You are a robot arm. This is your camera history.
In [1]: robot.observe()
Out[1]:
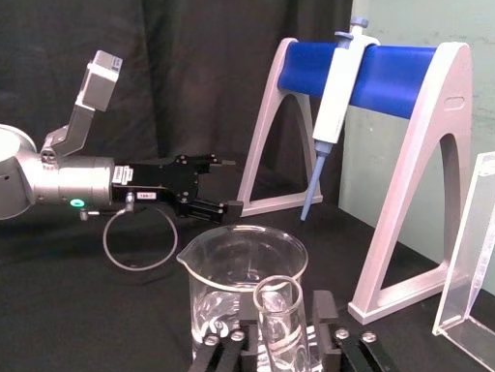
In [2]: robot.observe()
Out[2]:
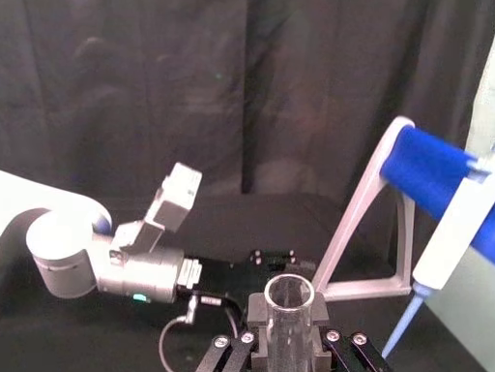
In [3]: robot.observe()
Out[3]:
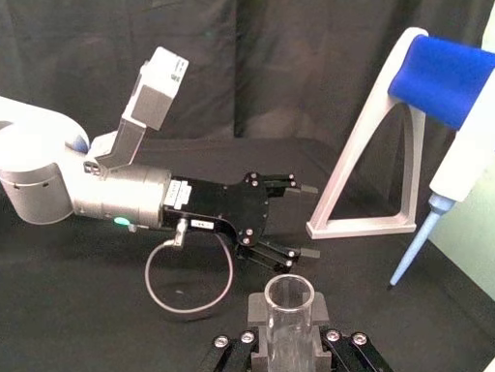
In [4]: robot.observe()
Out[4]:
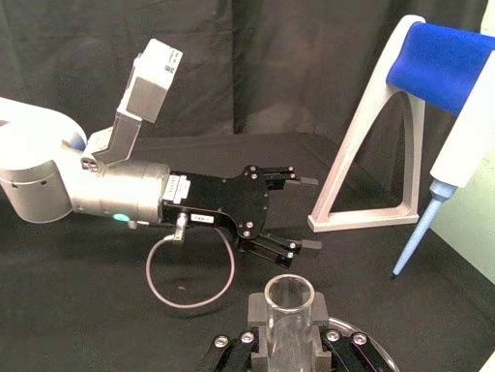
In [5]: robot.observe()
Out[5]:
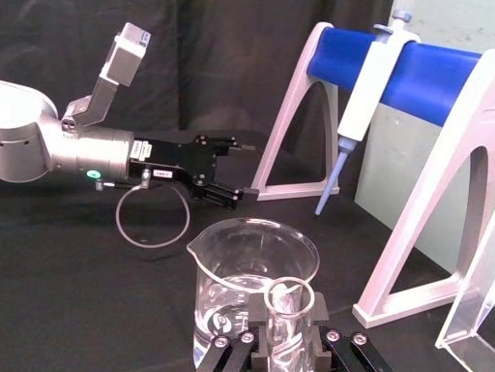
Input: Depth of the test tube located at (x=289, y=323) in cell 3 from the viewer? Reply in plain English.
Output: 0.138 m from the camera.
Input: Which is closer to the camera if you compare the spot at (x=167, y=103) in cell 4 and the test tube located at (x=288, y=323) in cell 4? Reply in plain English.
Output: The test tube located at (x=288, y=323) in cell 4, by the look of it.
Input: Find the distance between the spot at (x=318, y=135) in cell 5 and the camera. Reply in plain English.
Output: The depth is 1.003 m.
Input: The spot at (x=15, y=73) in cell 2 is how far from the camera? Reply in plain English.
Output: That's 0.684 m.
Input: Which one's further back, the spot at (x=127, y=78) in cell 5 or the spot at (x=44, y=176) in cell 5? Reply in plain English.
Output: I think the spot at (x=44, y=176) in cell 5.
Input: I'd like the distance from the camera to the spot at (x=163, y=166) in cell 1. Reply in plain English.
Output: About 0.464 m from the camera.
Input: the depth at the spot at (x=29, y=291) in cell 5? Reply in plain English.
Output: The spot at (x=29, y=291) in cell 5 sits about 0.387 m away.
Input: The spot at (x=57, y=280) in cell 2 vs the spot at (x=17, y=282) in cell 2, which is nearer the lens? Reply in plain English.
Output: Looks like the spot at (x=57, y=280) in cell 2.
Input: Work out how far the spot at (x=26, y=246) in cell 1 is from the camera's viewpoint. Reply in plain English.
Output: Its depth is about 0.516 m.
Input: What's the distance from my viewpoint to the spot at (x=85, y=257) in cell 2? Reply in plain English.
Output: Approximately 0.380 m.
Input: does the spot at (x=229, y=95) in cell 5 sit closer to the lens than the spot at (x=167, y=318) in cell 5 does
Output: nope
